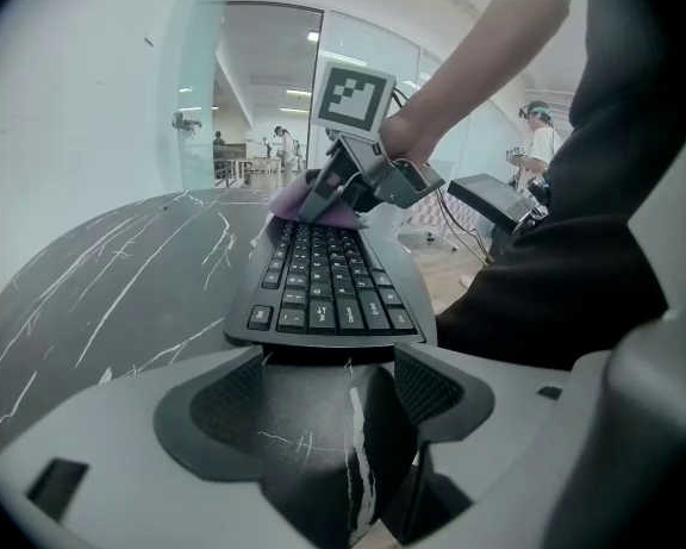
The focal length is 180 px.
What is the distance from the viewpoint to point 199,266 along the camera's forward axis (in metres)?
0.166

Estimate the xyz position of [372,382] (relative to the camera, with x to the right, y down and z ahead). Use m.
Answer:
(0.019, 0.070, 0.106)

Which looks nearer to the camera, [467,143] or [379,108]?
[379,108]

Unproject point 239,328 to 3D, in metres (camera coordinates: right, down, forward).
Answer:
(-0.062, 0.033, 0.097)

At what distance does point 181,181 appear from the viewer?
60.2 cm

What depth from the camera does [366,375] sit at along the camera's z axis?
11.0 cm

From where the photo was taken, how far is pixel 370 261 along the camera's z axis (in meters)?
0.189

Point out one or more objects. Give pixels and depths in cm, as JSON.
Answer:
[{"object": "keyboard", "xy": [329, 274], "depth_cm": 15.6}]

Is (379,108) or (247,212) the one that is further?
(247,212)

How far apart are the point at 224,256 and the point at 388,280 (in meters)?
0.188

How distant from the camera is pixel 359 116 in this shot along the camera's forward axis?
0.126 m

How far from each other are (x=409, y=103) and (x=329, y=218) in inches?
6.72

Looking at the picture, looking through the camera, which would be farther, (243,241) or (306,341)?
(243,241)

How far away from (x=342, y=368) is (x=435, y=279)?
1.759 metres

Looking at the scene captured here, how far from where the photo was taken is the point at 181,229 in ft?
0.753

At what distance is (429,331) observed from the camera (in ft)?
0.423

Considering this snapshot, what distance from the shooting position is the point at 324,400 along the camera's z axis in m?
0.093

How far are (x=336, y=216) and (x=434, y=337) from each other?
0.185 m
